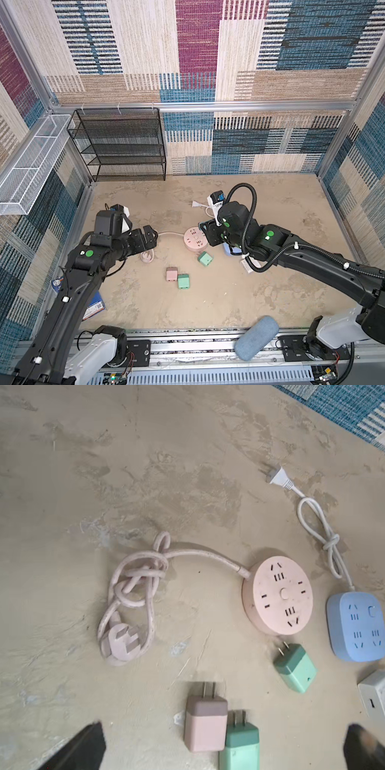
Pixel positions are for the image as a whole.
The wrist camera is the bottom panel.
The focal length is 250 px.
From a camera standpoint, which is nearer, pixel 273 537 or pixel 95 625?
pixel 95 625

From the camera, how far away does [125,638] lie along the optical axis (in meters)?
0.26

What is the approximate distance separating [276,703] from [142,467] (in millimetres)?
337

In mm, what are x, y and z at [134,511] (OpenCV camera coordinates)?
(-69, -76, 319)

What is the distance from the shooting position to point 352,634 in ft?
1.17

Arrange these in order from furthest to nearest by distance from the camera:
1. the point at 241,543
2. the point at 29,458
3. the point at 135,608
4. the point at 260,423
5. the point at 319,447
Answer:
1. the point at 319,447
2. the point at 260,423
3. the point at 241,543
4. the point at 29,458
5. the point at 135,608

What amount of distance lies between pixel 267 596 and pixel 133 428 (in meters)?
0.27

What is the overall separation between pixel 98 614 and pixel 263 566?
7.93 inches

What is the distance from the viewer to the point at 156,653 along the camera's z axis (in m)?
0.30

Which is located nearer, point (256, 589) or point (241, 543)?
point (256, 589)

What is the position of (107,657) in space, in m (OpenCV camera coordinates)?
(-0.078, 0.069, 0.253)

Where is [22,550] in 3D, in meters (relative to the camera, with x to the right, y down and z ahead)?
(-0.166, -0.026, 0.276)

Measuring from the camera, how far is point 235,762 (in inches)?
10.85

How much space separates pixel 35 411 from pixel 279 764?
1.604ft

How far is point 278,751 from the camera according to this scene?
1.047 feet

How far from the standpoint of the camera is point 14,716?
251 millimetres

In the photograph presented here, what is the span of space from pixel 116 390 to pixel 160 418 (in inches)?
2.46

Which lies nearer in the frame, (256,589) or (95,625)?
(95,625)

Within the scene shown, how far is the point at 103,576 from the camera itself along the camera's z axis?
0.29 meters

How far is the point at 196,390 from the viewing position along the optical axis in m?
0.39

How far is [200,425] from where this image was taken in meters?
0.38

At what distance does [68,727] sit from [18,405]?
1.061ft

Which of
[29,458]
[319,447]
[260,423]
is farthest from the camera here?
[319,447]
